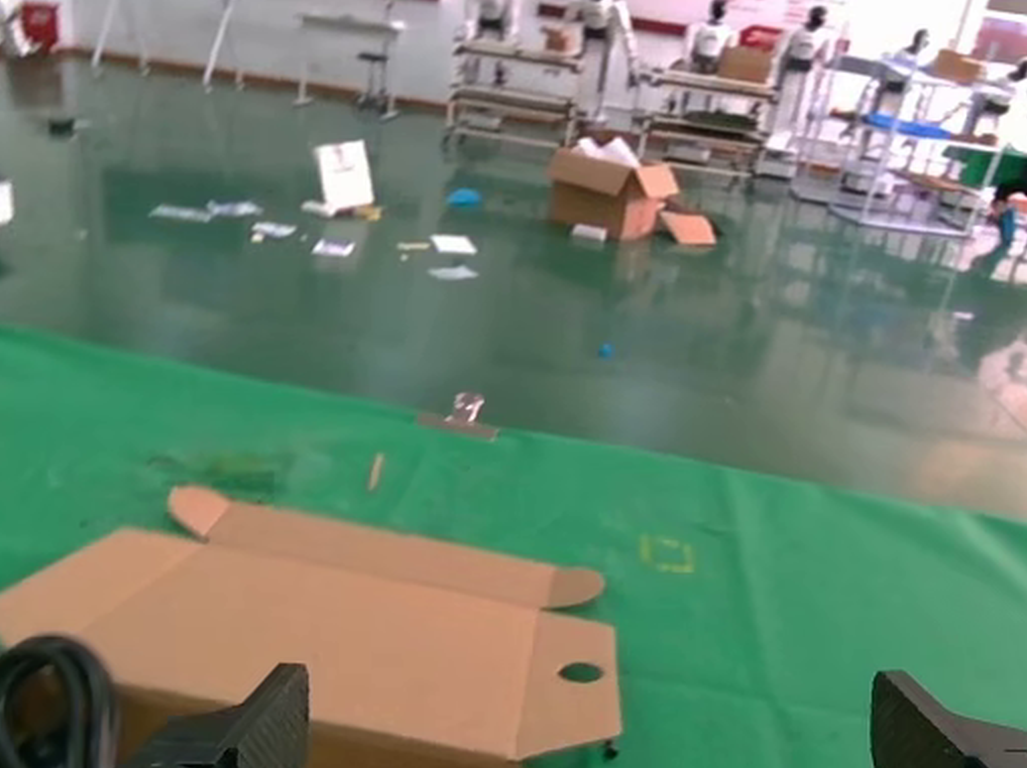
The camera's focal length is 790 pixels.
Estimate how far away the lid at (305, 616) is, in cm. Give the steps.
Real size ≈ 32.1 cm
Endpoints: (53, 565), (616, 679)
Apparent size = √((616 - 53)² + (679 - 565)²) = 574 px
Distance = focal length × real size / apparent size = 790 × 32.1 / 574 = 44.2 cm
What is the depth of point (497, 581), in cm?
53.4
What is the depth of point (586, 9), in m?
6.049
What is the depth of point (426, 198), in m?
4.597
